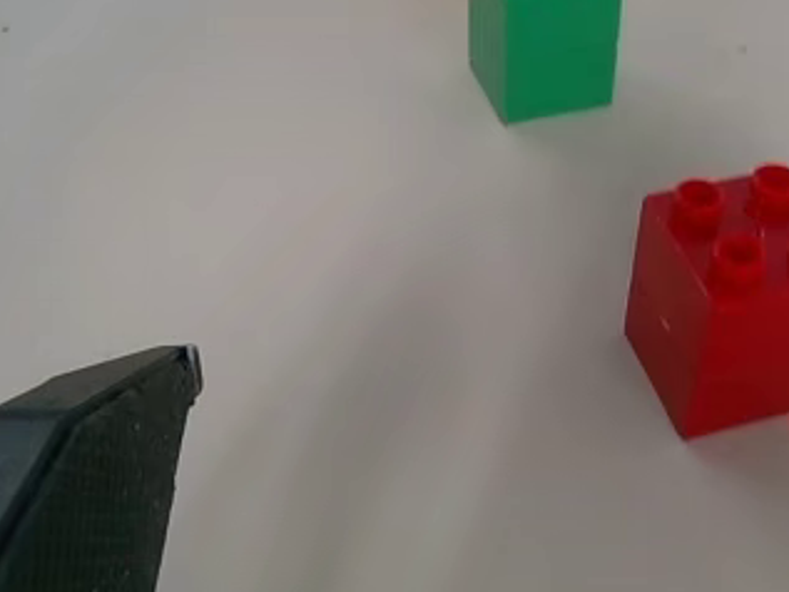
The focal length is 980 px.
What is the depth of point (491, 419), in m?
0.193
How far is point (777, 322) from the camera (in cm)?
17.3
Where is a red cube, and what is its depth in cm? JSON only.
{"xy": [747, 284], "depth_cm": 16.8}
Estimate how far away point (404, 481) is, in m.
0.183
